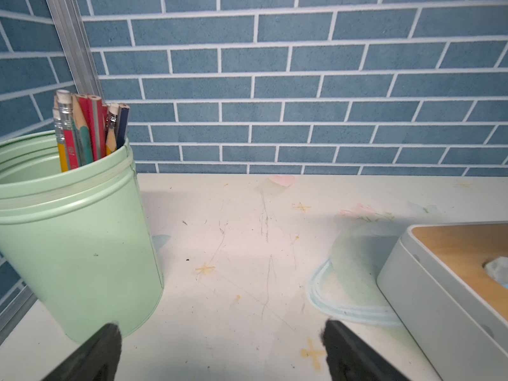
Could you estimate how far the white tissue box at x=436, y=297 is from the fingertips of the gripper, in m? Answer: 0.190 m
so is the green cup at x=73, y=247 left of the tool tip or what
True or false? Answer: True
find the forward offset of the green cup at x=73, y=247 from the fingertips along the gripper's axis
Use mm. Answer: 51 mm
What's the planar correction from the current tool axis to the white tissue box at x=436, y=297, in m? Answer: Right 0.173 m; down 0.052 m
